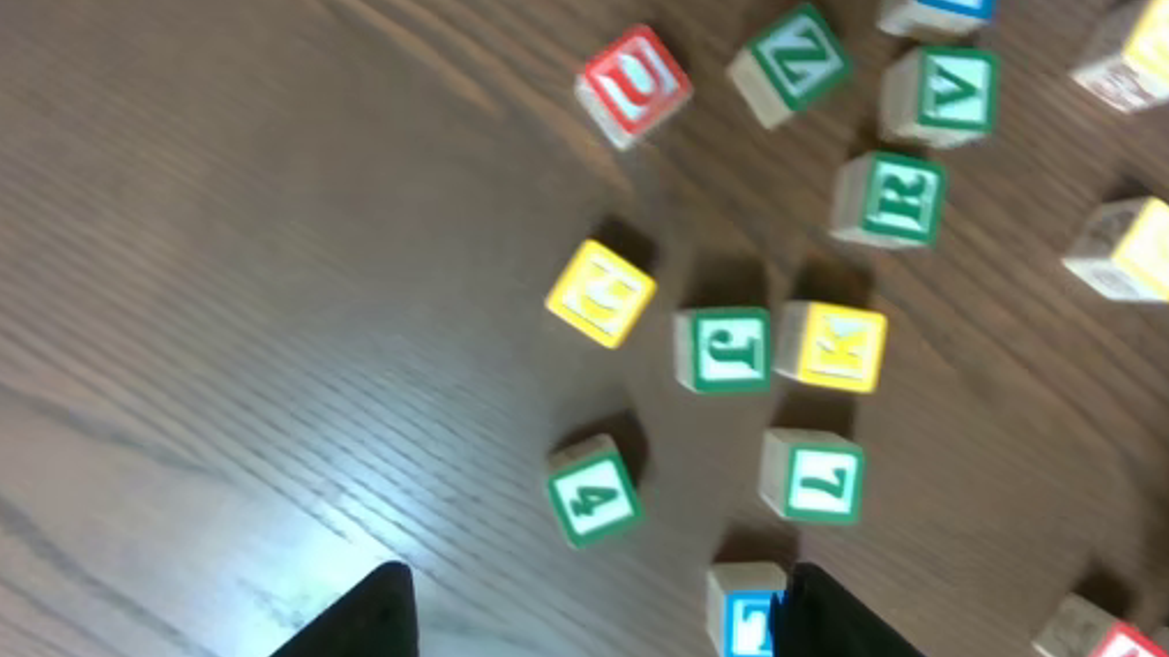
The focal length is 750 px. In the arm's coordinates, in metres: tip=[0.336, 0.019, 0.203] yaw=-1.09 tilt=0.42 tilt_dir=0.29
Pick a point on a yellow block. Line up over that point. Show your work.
Yellow block: at (602, 291)
Where the gripper would land: (545, 403)
Offset right in the image ≈ 0.020 m
Offset up in the image ≈ 0.044 m
Image right, in the arm's axes = (cos(yaw), sin(yaw)) = (cos(-1.09), sin(-1.09)) = (0.462, -0.887)
Image up, in the arm's axes = (-sin(yaw), cos(yaw)) = (0.887, 0.462)
Move = offset right * image right + offset up * image up = 0.020 * (0.462, -0.887) + 0.044 * (0.887, 0.462) = (0.048, 0.003) m
New position = tip + move = (0.336, 0.019) + (0.048, 0.003) = (0.384, 0.022) m
Length of the move = sqrt(0.048^2 + 0.003^2) = 0.048 m
Lined up to begin with (within 0.02 m)? 0.048 >= 0.02, so no
